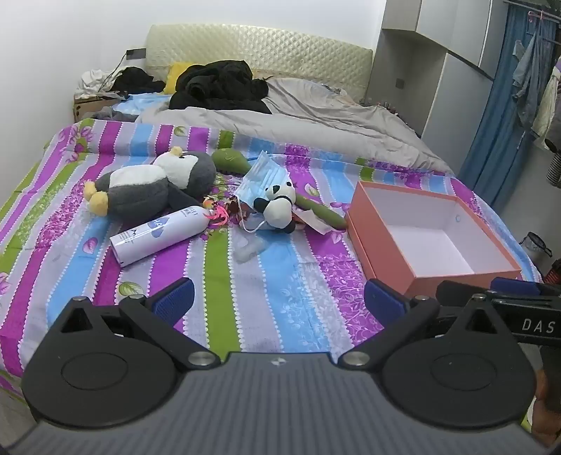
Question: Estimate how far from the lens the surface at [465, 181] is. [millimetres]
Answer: 2199

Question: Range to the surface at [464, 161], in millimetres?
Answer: 2159

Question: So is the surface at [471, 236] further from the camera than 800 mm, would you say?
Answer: No.

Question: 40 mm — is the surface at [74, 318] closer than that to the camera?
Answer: No.

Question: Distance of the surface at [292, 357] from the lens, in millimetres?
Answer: 61

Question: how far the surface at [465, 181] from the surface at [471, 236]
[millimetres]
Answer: 2211

